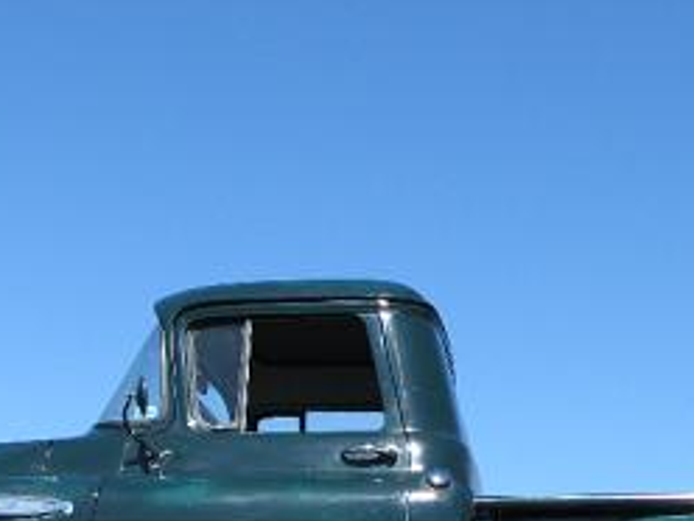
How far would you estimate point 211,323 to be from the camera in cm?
626

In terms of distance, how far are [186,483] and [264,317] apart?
73cm

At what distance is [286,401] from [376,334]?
449 millimetres

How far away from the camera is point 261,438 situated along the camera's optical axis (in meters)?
5.93

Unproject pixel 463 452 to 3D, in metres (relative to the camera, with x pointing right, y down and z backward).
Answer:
(0.42, 0.69, -6.02)

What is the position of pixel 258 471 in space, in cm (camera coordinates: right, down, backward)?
(-31, 74, -584)

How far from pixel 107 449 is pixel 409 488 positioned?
1106 mm

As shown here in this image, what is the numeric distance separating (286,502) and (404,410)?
1.85ft

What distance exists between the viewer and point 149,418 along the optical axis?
6.07 m

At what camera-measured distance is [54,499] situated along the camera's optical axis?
5856 mm

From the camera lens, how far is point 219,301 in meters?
6.25

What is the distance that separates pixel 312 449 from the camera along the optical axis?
5.89 meters

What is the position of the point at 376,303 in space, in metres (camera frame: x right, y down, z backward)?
(0.11, 0.16, -6.22)

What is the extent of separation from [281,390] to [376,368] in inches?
16.5

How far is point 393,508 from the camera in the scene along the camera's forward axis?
569 cm

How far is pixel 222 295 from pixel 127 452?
0.70 metres

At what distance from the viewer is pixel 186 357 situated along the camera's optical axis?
6.20 meters

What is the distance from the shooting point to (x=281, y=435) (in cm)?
592
